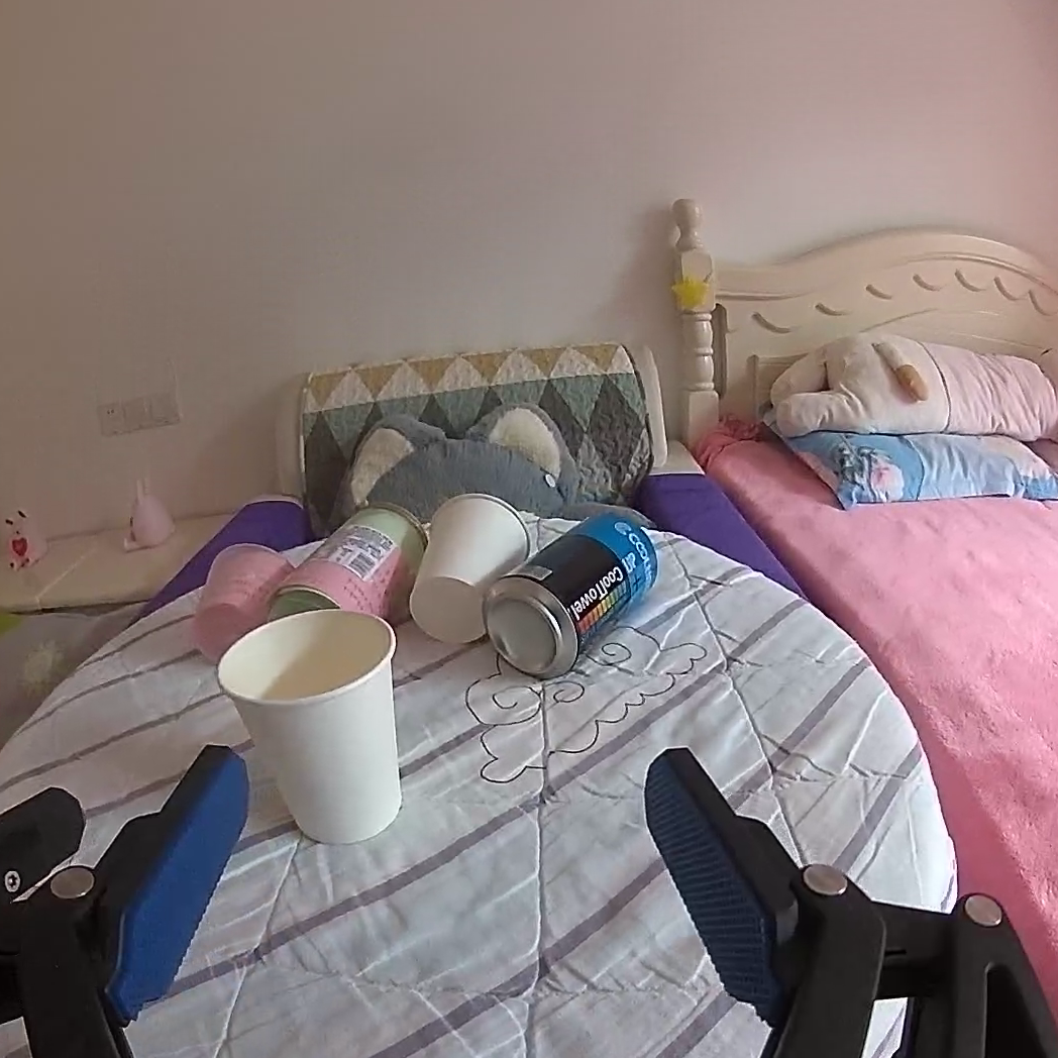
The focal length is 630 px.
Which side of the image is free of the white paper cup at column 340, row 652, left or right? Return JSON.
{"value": "right"}
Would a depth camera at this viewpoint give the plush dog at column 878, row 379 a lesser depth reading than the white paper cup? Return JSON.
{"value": "no"}
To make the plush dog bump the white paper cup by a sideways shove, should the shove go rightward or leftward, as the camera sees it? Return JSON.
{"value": "leftward"}
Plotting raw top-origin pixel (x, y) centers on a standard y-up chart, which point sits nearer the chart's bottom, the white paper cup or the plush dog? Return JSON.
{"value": "the plush dog"}
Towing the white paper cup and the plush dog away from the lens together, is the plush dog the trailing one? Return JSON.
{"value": "no"}
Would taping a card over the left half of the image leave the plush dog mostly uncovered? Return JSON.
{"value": "yes"}
